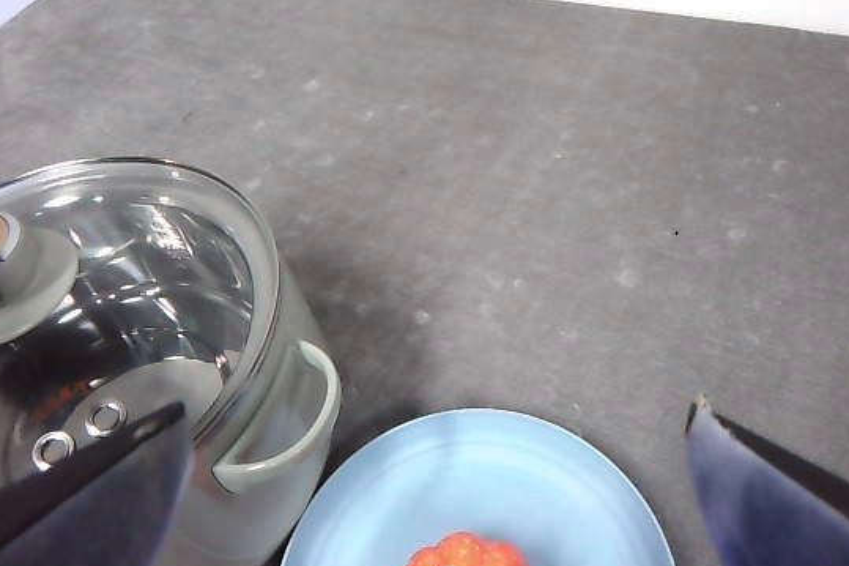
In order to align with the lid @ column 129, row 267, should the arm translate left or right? Left, no doubt.
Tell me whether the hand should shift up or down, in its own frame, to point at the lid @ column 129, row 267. Shift down.
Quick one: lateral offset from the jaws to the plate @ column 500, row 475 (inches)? From here, 1.4 in to the right.
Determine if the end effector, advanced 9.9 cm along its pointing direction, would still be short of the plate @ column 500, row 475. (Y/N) Y
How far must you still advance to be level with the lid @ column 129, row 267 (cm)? Still 29.7 cm.
